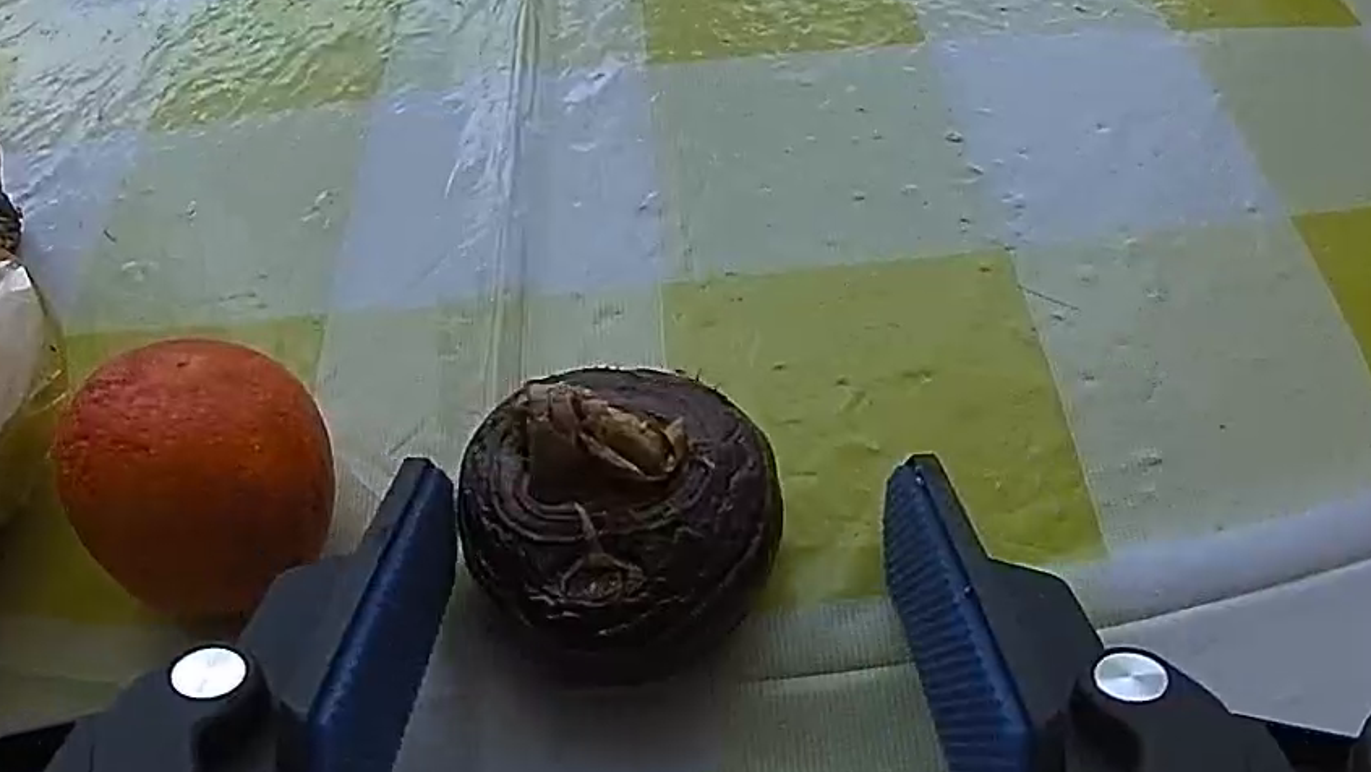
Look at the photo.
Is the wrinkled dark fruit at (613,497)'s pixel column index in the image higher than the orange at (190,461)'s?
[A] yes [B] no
[A] yes
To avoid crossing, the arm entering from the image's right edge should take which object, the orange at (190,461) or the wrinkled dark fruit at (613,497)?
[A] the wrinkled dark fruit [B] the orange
[A] the wrinkled dark fruit
